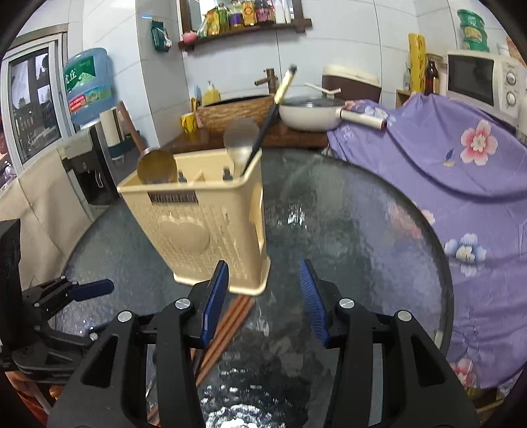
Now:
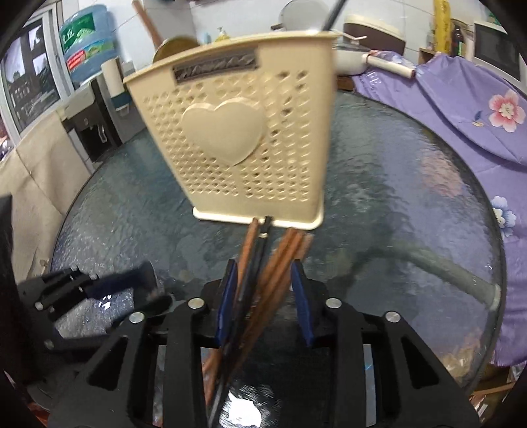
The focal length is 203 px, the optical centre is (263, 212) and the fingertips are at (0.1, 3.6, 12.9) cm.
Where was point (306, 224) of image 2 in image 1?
[252, 290]
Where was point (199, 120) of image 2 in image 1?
[169, 226]
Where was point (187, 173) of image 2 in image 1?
[166, 253]
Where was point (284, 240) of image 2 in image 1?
[233, 304]
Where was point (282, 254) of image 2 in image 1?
[230, 316]
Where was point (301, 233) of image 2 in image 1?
[247, 298]
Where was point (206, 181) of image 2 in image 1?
[179, 259]
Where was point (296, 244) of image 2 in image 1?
[242, 306]
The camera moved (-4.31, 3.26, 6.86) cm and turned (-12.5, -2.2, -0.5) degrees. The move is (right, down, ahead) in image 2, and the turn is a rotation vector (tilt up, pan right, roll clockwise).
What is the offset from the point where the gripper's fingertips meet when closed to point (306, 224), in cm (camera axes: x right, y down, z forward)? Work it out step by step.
Match in image 1: (252, 290)
Lens distortion: small
Corrected for the turn = (252, 290) rotated by (12.5, 2.2, 0.5) degrees = (260, 242)
Shift in x = 260 - 306 = -46 px
Pixels from centre = 260 - 263 = -3 px
Depth = (focal length * move right - pixels from centre * move ahead) / shift = (203 * (-4.31) - (-3) * 6.86) / (-46) = (-874.93 - (-20.58)) / (-46) = -854.35 / (-46) = 18.6 cm
Right of the camera = (x - centre x) * depth / focal length = (306 - 263) * 18.6 / 203 = 3.9 cm
Down from the camera = (y - centre y) * depth / focal length = (224 - 212) * 18.6 / 203 = 1.1 cm
Offset = (right, down, depth) - fingertips = (3.9, 1.1, 18.6) - (0.1, 3.6, 12.9) = (3.8, -2.5, 5.7) cm
Between the fingers? no
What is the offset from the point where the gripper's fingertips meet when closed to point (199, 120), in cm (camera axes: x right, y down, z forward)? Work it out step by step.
Match in image 1: (169, 226)
Lens distortion: too large to triangulate
Estimated depth ≈ 11.8 cm
Right of the camera ≈ -4.1 cm
Down from the camera ≈ -6.0 cm
Offset = (right, down, depth) - fingertips = (-4.1, -6.0, 11.8) - (0.1, 3.6, 12.9) = (-4.2, -9.6, -1.1) cm
Between the fingers? no
